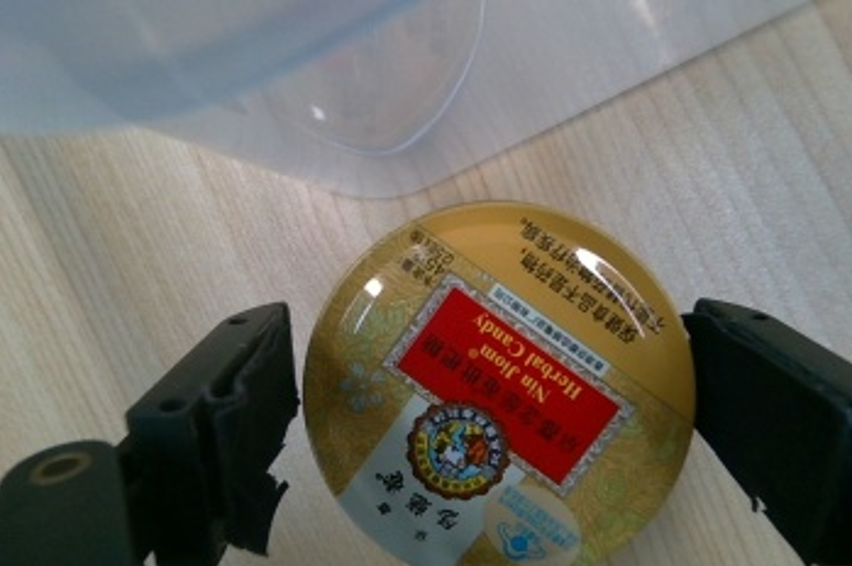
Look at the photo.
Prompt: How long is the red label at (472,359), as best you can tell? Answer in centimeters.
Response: 3 centimetres

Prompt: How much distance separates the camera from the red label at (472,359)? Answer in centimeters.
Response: 9 centimetres

